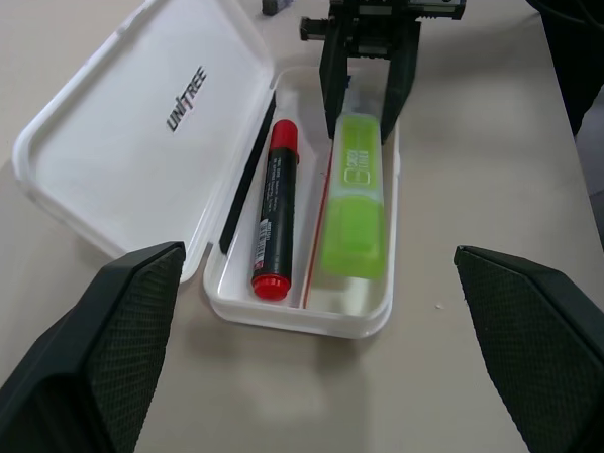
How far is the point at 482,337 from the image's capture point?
0.090m

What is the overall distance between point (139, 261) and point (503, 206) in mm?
200

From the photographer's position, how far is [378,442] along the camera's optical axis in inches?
6.29

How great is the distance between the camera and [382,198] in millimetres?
196

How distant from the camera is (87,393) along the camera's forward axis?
56 millimetres

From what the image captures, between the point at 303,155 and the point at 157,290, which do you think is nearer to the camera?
the point at 157,290

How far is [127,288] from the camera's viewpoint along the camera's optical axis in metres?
0.069

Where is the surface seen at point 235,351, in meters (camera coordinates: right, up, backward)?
(-0.032, -0.060, -0.190)

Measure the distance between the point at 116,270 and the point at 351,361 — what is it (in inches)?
5.14

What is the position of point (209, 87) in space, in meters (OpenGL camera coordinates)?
(-0.057, 0.087, -0.247)

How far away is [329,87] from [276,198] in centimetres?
7.5

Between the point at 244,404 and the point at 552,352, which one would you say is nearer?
the point at 552,352

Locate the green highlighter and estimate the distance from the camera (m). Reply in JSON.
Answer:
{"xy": [358, 208], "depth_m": 0.187}

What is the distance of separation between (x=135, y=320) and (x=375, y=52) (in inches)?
8.88

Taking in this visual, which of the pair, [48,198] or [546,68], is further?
[546,68]

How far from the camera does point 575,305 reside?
0.067m

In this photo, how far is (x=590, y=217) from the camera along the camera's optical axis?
0.687 feet

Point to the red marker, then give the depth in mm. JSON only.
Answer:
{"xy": [275, 202], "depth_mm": 226}

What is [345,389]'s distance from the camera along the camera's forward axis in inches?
6.81
